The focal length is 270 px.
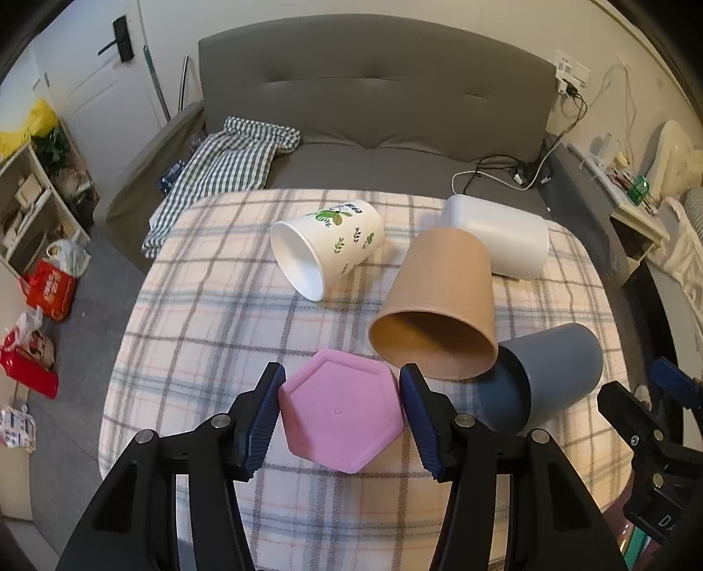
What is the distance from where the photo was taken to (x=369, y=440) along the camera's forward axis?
0.293ft

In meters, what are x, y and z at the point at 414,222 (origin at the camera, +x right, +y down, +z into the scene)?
(0.082, -0.088, 0.287)

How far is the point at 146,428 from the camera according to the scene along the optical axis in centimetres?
17.2

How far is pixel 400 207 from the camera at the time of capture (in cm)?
29.9

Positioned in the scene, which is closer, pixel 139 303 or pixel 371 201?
pixel 139 303

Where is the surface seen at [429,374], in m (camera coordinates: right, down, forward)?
(0.069, 0.057, 0.199)

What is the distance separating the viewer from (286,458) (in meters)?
0.169

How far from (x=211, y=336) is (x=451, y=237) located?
212mm

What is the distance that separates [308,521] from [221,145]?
2.771 feet

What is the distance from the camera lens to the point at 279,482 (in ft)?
0.524

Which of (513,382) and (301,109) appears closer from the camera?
(513,382)

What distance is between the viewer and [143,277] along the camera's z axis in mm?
890

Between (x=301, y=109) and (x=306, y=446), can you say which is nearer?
(x=306, y=446)

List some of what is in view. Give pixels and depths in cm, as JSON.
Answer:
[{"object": "plain white cup", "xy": [496, 234], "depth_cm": 20.2}, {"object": "brown paper cup", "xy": [439, 307], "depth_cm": 13.7}, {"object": "pink hexagonal cup", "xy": [342, 412], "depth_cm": 9.6}, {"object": "grey sofa", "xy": [374, 114], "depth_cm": 66.4}, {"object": "white leaf-print cup", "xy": [325, 247], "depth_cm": 19.0}, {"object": "plaid tablecloth", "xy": [211, 316], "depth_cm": 22.8}]

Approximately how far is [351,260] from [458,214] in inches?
4.03

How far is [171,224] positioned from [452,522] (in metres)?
0.719

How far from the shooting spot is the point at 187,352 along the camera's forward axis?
210 mm

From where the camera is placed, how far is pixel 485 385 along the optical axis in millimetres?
192
